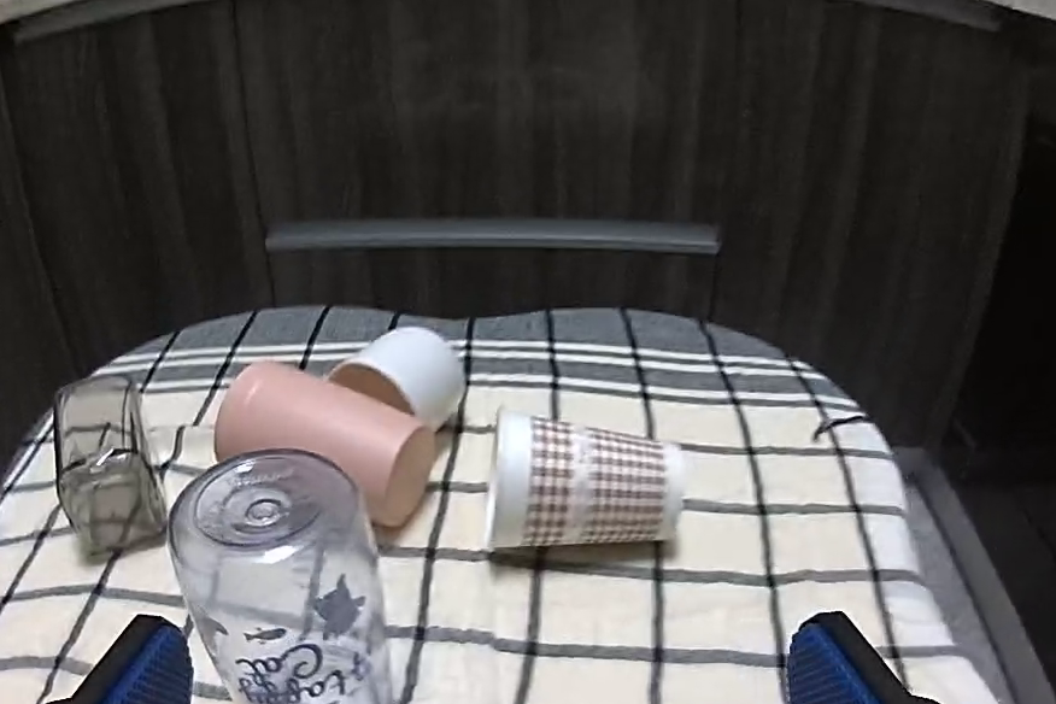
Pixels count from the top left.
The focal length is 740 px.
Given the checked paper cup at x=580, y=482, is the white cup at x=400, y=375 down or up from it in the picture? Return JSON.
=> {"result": "up"}
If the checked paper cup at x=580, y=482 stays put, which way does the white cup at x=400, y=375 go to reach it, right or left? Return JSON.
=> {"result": "right"}
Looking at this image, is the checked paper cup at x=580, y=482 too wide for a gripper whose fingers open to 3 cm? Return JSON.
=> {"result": true}
